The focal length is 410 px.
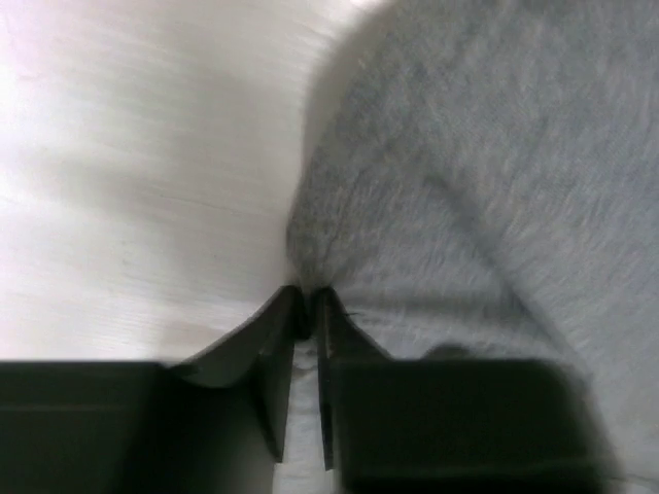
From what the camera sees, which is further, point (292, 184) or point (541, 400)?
point (292, 184)

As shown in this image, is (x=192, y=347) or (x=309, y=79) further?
(x=192, y=347)

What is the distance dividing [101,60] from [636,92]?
0.430ft

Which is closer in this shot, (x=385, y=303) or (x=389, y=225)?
(x=389, y=225)

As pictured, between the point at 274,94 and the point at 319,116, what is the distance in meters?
0.013

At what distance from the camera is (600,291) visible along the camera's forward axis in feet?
0.489

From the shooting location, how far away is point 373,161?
112mm

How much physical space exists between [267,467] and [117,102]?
0.305 ft

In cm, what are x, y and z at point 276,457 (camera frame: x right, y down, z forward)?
(-1.1, 5.3, 10.2)

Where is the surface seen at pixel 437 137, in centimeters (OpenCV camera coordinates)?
(3.1, -3.0, 10.8)

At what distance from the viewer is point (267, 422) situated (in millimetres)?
84

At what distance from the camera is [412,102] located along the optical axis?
102 mm

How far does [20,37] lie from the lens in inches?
3.52

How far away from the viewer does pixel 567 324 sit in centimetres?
16.2

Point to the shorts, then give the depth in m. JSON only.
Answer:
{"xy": [484, 154], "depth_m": 0.112}

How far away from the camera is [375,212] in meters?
0.124

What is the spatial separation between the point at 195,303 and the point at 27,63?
0.090 metres

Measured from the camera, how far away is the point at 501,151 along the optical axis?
112 millimetres
